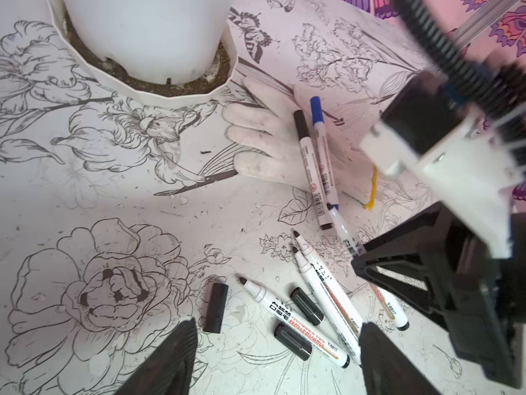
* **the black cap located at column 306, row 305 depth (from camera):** 0.222m
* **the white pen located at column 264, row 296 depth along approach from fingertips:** 0.086m
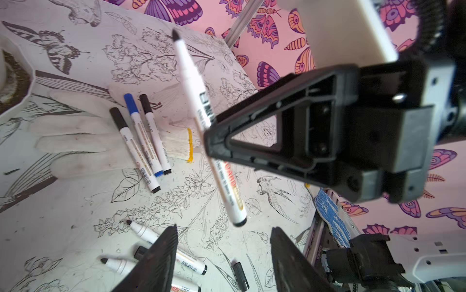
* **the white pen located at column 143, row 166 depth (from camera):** 0.242m
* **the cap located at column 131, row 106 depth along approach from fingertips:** 0.202m
